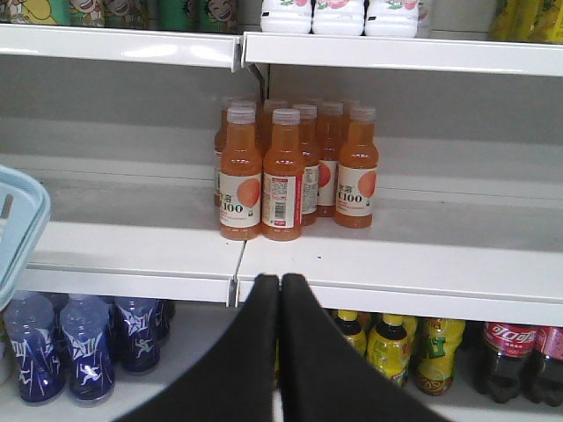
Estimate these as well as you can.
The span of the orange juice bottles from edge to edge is 5.8 cm.
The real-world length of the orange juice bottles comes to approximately 19.8 cm.
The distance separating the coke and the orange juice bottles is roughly 48.0 cm.
